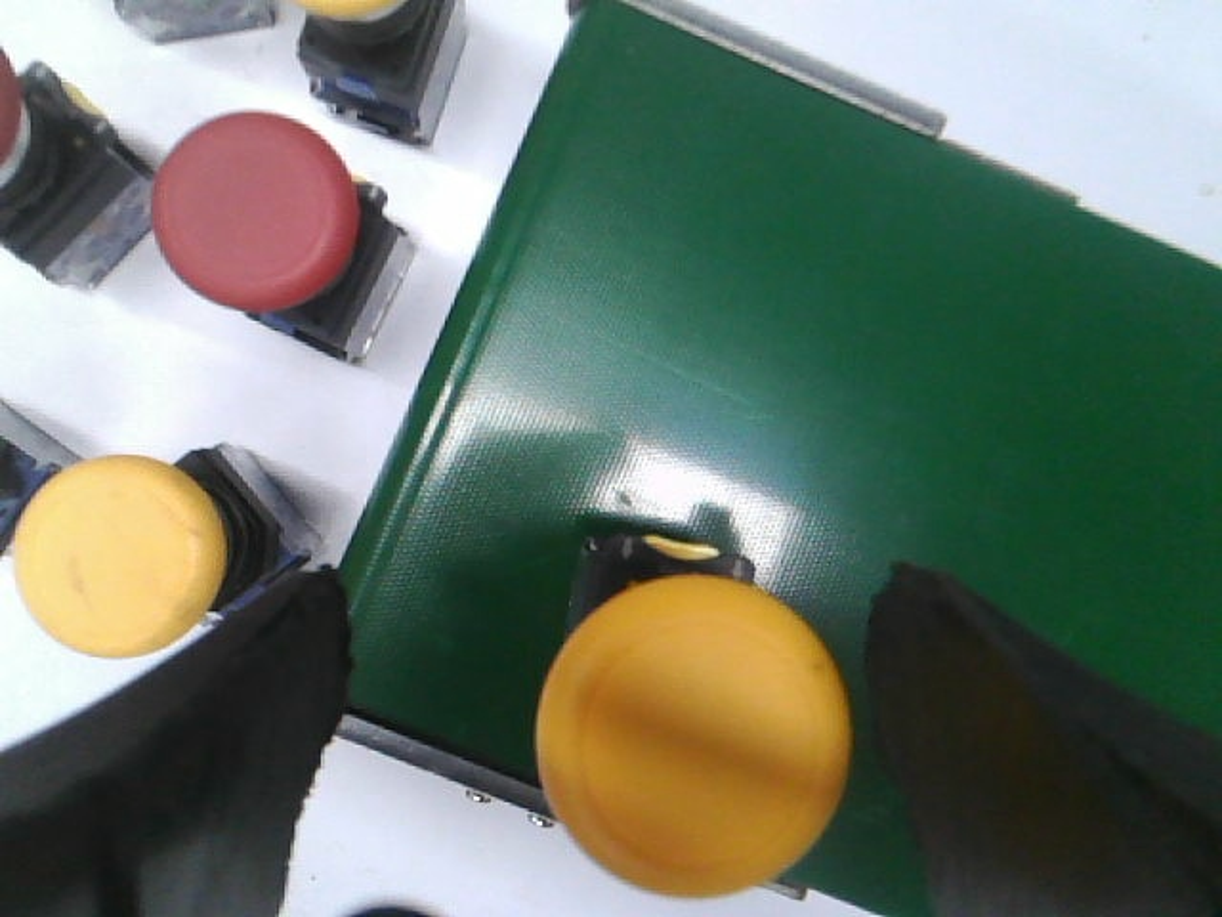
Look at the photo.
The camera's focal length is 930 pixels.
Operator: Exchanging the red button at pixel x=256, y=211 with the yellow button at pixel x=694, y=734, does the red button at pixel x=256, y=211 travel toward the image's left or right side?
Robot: right
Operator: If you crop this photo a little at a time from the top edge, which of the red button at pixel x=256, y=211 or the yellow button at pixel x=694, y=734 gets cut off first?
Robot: the red button
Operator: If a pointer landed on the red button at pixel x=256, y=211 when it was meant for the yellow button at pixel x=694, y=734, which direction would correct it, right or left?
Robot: right
